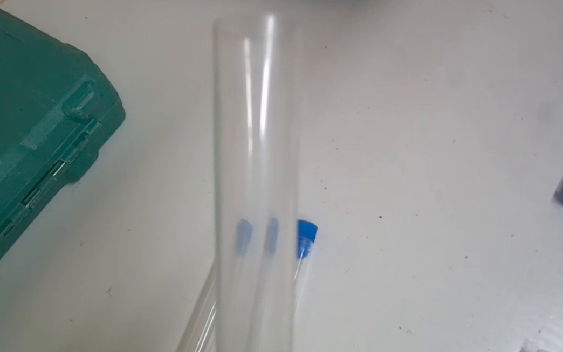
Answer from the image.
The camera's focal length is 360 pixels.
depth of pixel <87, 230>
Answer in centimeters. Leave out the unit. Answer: 24.6
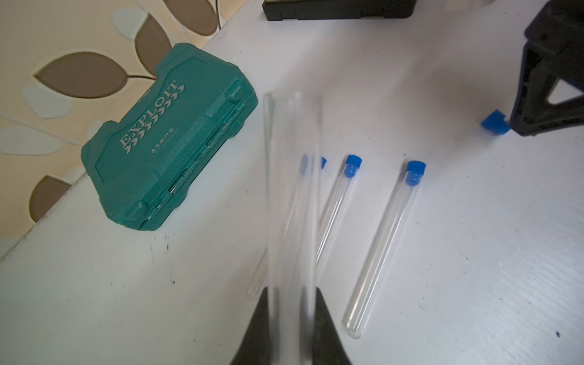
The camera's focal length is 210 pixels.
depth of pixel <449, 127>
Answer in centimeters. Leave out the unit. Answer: 21.3
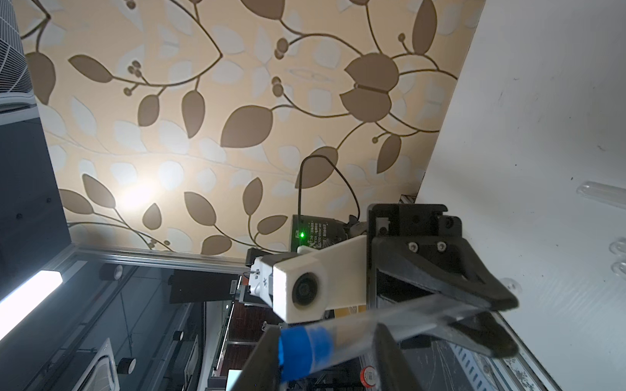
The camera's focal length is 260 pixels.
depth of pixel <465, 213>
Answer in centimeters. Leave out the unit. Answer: 49.5
